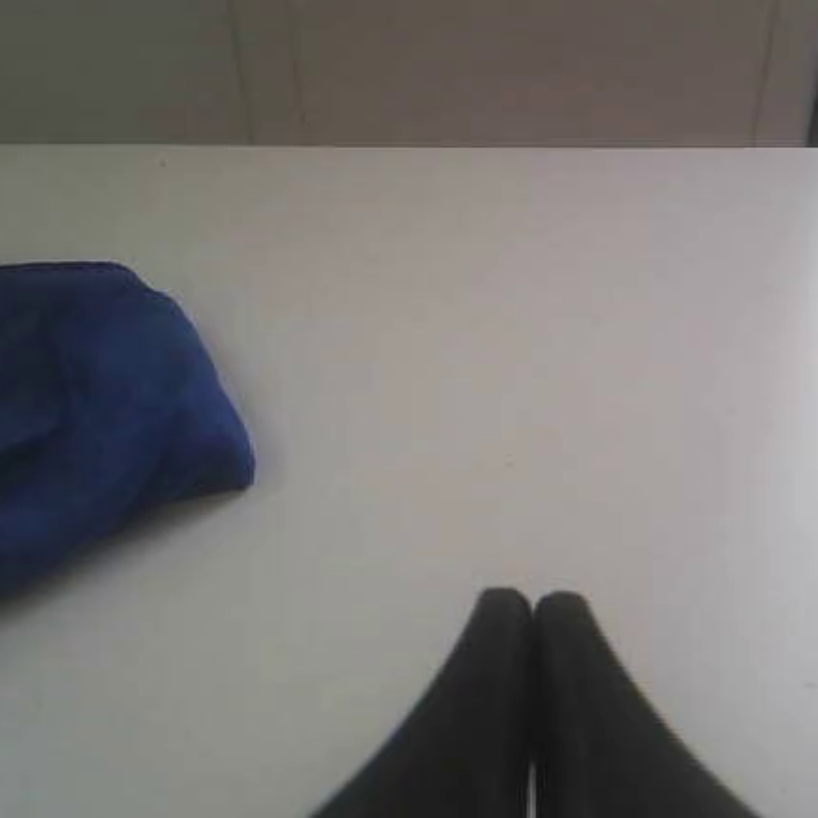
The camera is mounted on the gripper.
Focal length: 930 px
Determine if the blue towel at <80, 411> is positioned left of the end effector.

yes

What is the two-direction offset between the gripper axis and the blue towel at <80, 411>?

left 0.178 m; down 0.060 m

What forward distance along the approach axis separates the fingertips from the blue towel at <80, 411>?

0.257 m

